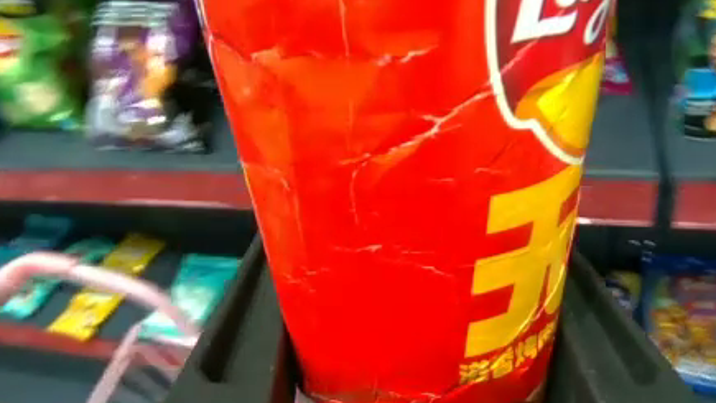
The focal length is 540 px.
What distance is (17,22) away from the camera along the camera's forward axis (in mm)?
747

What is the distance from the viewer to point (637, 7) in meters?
0.642

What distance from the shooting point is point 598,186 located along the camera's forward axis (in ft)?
1.498

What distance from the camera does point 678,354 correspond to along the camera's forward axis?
2.328 ft

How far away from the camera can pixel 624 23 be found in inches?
25.22
